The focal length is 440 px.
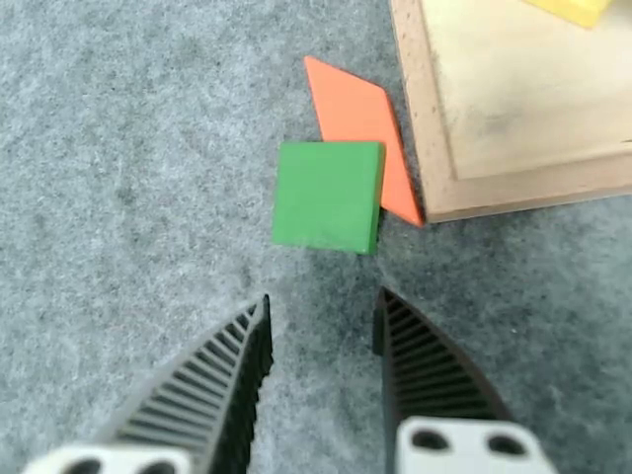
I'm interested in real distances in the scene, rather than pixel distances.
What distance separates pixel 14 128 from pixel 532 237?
0.208 meters

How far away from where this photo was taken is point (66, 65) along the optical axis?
193 millimetres

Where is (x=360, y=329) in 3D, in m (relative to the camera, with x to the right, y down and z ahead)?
(0.015, 0.028, 0.142)

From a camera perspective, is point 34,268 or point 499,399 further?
point 34,268

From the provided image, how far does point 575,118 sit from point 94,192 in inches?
6.77

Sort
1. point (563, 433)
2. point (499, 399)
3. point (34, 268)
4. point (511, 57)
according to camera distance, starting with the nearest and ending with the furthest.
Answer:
point (499, 399) → point (563, 433) → point (511, 57) → point (34, 268)

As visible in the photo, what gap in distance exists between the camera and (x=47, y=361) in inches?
6.51

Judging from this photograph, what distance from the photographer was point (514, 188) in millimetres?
137

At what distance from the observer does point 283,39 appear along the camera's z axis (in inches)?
6.79

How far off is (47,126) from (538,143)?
18.9 cm

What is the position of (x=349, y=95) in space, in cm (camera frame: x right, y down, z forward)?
(1.3, -5.0, 15.5)

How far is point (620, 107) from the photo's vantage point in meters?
0.135

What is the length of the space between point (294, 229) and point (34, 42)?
157 millimetres

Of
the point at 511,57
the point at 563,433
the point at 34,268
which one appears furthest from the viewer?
the point at 34,268

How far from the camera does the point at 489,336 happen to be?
0.133 m

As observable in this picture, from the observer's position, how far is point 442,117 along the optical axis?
14.8 cm

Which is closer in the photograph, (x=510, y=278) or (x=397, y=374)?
(x=397, y=374)

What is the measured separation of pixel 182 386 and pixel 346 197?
0.253 ft

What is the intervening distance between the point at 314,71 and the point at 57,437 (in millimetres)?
160

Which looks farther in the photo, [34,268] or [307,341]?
[34,268]

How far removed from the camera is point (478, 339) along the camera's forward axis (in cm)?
13.3

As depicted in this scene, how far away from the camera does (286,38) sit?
172 millimetres

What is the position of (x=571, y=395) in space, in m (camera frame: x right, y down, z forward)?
(0.072, 0.043, 0.125)
